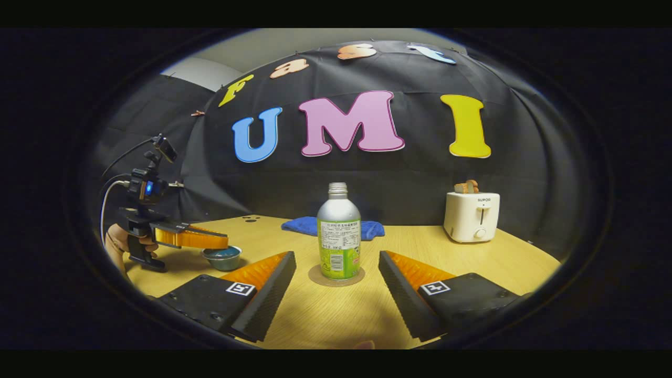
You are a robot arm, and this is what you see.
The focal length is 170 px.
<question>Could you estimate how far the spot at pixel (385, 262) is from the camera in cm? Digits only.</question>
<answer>13</answer>
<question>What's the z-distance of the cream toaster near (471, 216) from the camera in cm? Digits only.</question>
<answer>29</answer>
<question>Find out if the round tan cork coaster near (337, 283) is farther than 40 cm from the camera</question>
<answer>no</answer>
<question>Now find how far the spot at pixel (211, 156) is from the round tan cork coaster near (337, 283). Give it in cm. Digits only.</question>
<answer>82</answer>
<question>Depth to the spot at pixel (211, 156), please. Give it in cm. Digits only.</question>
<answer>63</answer>
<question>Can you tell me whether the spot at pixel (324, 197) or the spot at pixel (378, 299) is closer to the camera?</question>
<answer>spot at pixel (378, 299)</answer>
